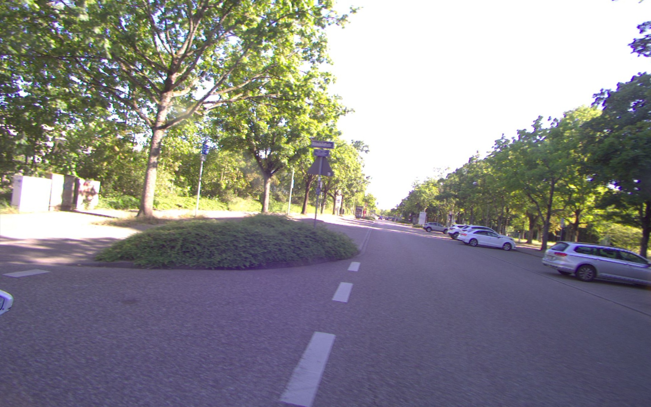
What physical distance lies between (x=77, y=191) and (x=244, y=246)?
769cm

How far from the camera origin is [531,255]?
24703 millimetres

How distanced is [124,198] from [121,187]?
128cm

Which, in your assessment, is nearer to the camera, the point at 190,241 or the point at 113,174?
the point at 190,241

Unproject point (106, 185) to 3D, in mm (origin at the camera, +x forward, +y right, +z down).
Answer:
(12830, -8455, -1012)

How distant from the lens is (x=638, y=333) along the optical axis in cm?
637

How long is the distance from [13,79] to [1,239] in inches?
349

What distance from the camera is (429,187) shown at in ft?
224

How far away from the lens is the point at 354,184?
174ft

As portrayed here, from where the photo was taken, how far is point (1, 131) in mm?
9788

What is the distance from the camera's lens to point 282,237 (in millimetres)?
8498

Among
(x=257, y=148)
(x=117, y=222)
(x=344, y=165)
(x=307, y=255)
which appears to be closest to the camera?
(x=307, y=255)

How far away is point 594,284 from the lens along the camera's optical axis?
42.6 ft

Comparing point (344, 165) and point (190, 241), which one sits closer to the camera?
point (190, 241)

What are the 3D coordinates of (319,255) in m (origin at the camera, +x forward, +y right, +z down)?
(9.17, -0.20, 1.12)

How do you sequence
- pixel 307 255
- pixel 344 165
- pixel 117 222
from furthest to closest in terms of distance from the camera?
pixel 344 165, pixel 117 222, pixel 307 255

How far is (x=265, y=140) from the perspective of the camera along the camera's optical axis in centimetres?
2009

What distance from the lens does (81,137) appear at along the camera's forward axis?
1199cm

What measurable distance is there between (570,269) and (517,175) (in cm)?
1739

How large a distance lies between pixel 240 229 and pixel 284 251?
3.79 feet

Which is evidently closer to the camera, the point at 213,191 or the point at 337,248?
the point at 337,248

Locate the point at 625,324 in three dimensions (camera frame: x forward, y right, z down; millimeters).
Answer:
(7028, 6277, 2248)

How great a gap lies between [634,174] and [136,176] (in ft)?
72.2
